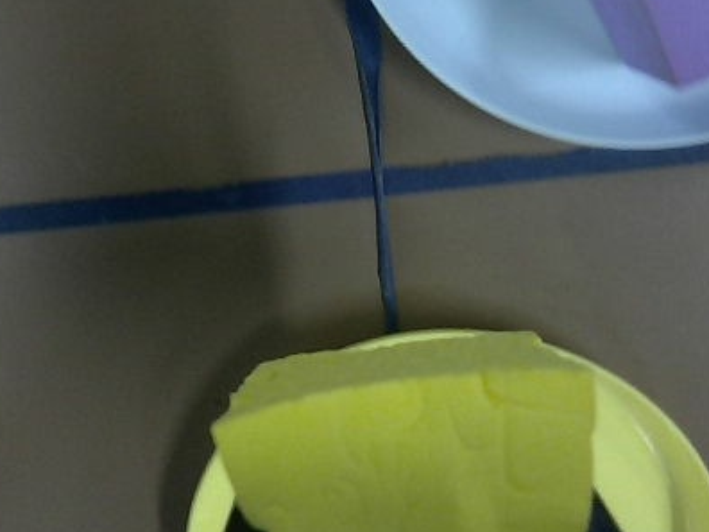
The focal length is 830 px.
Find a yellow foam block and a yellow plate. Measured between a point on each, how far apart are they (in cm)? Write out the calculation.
Yellow foam block: pixel (414, 477), depth ≈ 13.5 cm
Yellow plate: pixel (654, 482), depth ≈ 29.0 cm
Offset in the image plane ≈ 10.9 cm
Depth offset = 29.0 - 13.5 = 15.5 cm
Distance = sqrt(offset in the image plane^2 + depth offset^2) = sqrt(10.9^2 + 15.5^2) = 18.9 cm
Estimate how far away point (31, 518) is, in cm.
31.9
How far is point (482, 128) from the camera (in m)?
0.272
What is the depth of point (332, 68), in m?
0.271
